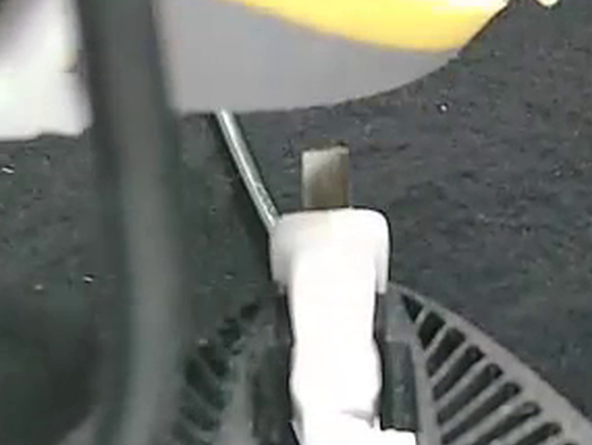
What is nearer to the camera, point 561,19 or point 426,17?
point 426,17

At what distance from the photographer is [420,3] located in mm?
114

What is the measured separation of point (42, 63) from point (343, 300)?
4.8 cm

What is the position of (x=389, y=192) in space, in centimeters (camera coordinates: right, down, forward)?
(2.1, -0.7, 21.5)

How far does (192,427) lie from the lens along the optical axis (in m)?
0.10

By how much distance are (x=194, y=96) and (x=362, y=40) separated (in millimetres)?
21

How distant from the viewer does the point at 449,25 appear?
12.0 cm

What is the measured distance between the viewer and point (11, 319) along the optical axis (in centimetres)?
19.0

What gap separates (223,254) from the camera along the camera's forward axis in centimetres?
20.2

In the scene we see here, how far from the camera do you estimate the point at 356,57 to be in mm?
114

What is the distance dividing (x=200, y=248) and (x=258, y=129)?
0.03 m

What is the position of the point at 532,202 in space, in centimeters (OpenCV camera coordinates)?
(5.6, -0.5, 22.0)

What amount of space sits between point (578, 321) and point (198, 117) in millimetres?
97

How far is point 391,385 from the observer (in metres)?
0.12

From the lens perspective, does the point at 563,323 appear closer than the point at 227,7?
No

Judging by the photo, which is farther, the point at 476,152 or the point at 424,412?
the point at 476,152

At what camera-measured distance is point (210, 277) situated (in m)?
0.20

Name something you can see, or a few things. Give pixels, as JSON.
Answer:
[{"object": "thick black lead", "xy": [138, 227]}]
